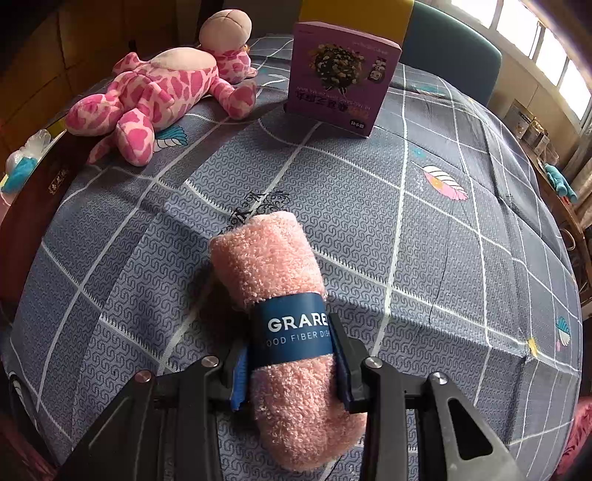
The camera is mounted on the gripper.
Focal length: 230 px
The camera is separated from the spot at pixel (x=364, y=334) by 4.8 inches.
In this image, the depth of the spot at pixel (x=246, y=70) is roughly 10.1 inches.
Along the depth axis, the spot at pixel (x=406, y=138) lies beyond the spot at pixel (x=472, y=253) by 2.9 inches.
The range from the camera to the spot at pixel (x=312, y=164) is 7.4 inches.
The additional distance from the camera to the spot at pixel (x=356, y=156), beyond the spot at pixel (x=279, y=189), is 1.3 inches.
